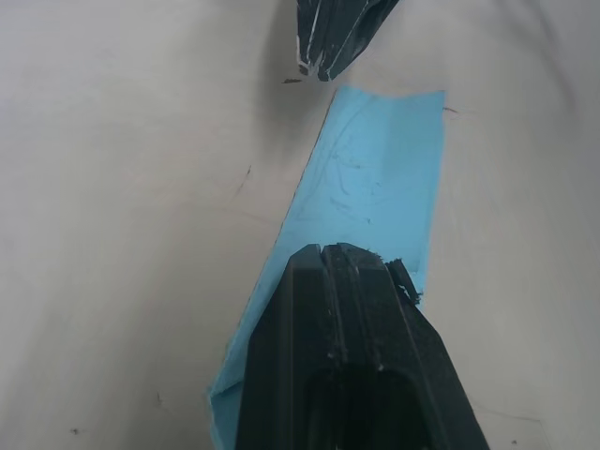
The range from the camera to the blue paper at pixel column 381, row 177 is 0.119m.
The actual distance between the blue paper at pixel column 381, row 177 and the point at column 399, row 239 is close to 0.022m.
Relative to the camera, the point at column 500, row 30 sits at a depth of 0.167m.
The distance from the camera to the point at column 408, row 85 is 0.143m.
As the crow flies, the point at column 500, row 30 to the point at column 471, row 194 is 0.098m.
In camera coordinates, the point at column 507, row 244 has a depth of 0.114m.
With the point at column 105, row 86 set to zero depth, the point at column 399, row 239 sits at -0.021m.
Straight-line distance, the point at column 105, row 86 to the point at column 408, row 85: 0.112m.
